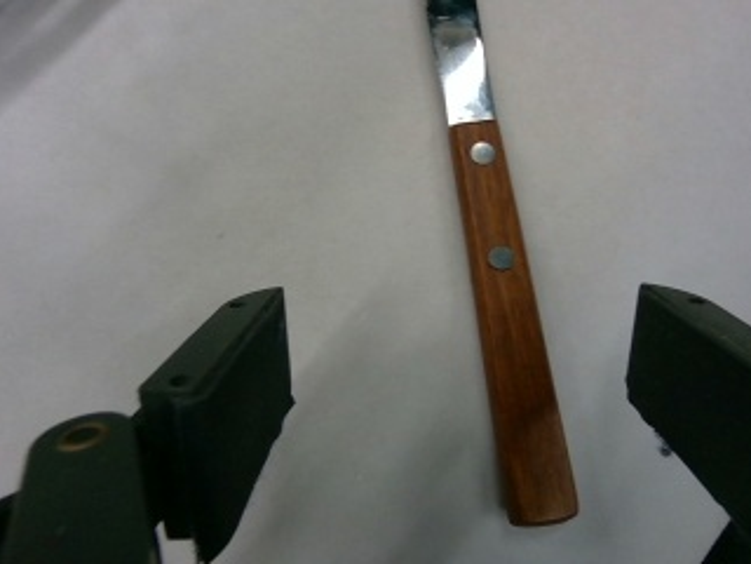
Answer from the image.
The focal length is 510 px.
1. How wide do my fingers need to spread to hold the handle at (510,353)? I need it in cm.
1.4 cm
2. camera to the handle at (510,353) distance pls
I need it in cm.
11.8 cm
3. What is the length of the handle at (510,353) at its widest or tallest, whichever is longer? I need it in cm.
9.7 cm
